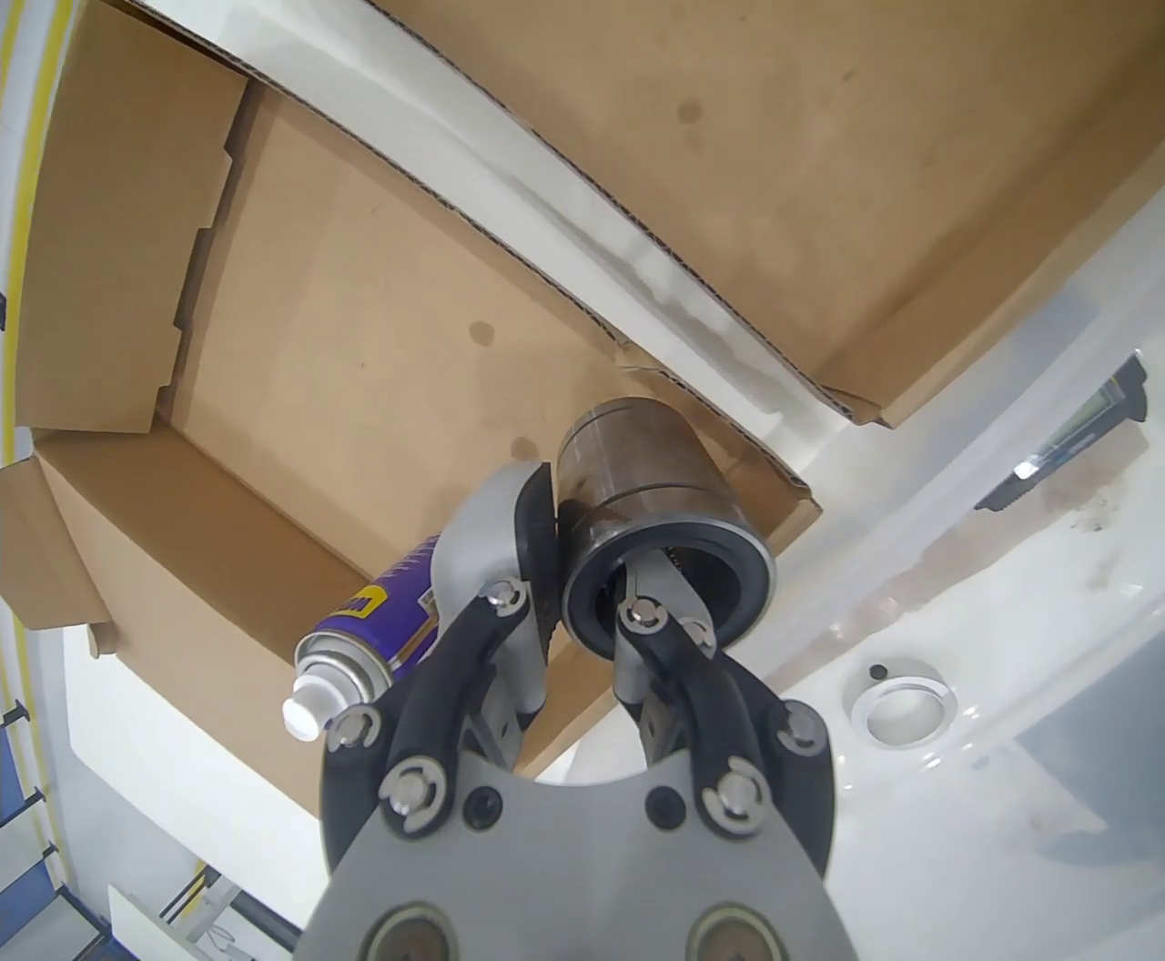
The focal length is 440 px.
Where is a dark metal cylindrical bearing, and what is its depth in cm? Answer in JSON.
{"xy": [641, 485], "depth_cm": 11.2}
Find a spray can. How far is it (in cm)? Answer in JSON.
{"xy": [382, 632], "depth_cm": 16.6}
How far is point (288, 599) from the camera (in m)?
0.235
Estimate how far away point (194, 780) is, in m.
0.424
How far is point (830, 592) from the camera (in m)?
0.108
